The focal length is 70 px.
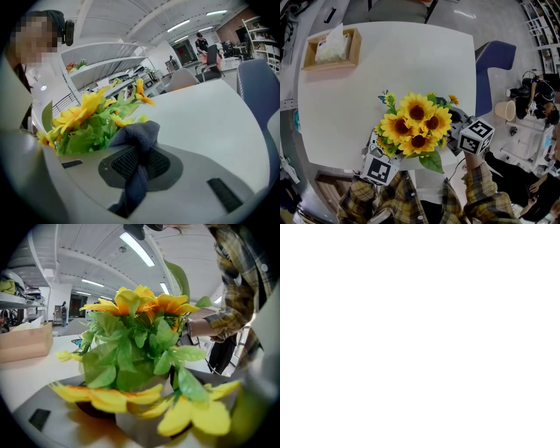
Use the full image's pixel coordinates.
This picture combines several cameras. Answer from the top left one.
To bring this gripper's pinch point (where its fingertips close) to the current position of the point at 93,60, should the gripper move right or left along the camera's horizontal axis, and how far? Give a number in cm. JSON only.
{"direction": "left", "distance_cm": 102.6}

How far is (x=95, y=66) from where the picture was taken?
0.666 meters

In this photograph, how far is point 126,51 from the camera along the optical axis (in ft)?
4.898

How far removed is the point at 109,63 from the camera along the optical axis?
34.44 inches

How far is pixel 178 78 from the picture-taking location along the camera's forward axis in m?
0.813

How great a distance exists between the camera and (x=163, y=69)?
4658mm

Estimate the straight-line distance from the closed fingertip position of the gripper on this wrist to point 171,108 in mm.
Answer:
178

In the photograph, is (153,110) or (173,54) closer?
(153,110)

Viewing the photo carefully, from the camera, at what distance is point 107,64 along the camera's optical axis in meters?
0.879

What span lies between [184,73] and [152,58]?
5064mm

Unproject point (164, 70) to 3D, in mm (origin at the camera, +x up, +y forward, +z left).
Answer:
(3131, 4663, -1743)

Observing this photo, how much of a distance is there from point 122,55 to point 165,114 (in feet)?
7.229

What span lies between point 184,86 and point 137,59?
52.15 inches

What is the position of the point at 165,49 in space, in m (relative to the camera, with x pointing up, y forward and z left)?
(4.331, 3.693, -1.659)

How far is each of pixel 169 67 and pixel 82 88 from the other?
5397mm

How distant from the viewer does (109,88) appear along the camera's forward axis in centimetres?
92.4

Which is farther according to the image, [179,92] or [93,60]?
[93,60]

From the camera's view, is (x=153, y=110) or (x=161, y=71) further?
(x=161, y=71)

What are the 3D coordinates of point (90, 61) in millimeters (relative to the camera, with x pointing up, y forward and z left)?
(986, 961, 1064)

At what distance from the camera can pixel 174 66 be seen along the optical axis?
364.3 cm

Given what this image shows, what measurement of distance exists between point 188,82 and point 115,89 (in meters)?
0.965

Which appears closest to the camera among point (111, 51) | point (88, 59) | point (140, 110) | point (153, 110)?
point (153, 110)

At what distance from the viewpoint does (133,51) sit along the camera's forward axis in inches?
65.07

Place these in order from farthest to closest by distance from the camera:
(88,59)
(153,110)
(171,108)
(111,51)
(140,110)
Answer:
(111,51) → (88,59) → (140,110) → (153,110) → (171,108)

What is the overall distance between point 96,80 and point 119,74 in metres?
0.553

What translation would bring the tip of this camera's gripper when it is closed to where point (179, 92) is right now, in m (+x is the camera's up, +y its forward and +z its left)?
(0.136, 0.185, -0.188)
